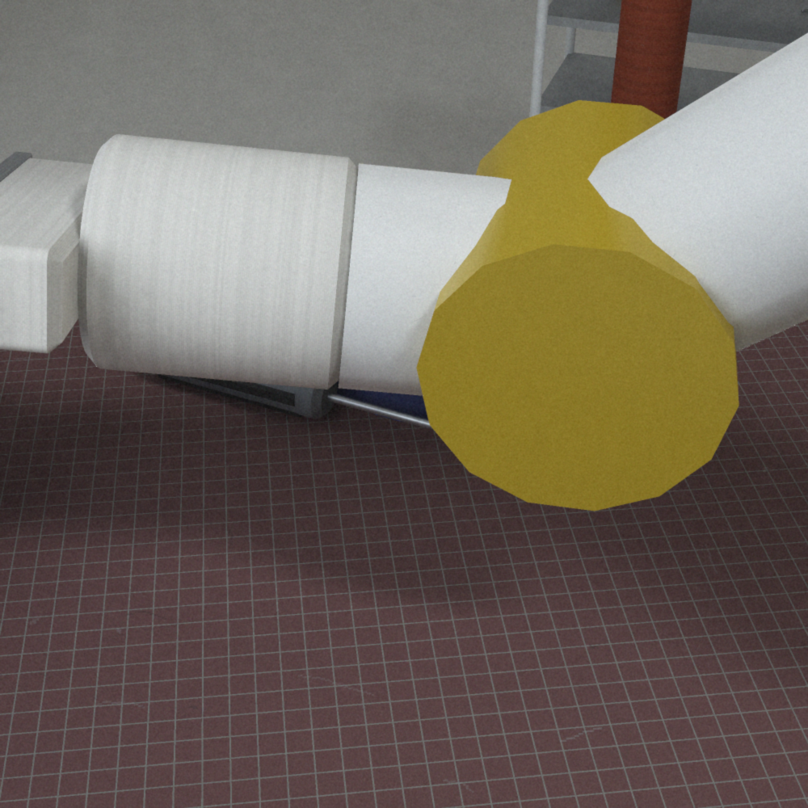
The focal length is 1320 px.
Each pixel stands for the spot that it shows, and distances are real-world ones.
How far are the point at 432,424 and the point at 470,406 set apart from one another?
13 millimetres

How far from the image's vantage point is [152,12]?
11.396ft

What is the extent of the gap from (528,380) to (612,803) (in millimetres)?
124

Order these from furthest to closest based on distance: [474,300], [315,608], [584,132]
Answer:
[315,608], [584,132], [474,300]

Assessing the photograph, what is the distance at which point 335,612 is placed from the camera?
43.3 cm

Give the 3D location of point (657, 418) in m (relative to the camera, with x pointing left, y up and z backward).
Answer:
(-0.067, -0.004, -0.350)

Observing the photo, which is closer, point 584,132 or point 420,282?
point 420,282

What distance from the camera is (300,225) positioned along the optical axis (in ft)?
1.15

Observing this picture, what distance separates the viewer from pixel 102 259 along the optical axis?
34.6 centimetres

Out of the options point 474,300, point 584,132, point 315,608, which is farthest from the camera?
point 315,608

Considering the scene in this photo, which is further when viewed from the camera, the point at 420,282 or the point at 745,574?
the point at 745,574

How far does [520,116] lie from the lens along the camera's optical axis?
9.663 feet

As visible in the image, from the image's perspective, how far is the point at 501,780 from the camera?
0.38 metres

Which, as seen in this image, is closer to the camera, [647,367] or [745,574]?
[647,367]

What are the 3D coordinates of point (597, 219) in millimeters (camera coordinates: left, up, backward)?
(-50, 47, -337)

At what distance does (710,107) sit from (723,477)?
196 mm

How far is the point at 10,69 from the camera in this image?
3.14 meters

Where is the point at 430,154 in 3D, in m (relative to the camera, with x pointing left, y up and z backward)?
(-0.055, 0.527, -2.779)

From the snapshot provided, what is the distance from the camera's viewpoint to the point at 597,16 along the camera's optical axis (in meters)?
1.86

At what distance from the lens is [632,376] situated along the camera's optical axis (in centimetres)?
34.4

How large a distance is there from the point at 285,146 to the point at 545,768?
2.53 m

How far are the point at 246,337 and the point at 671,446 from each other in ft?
0.39

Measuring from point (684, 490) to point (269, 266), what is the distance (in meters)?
0.21
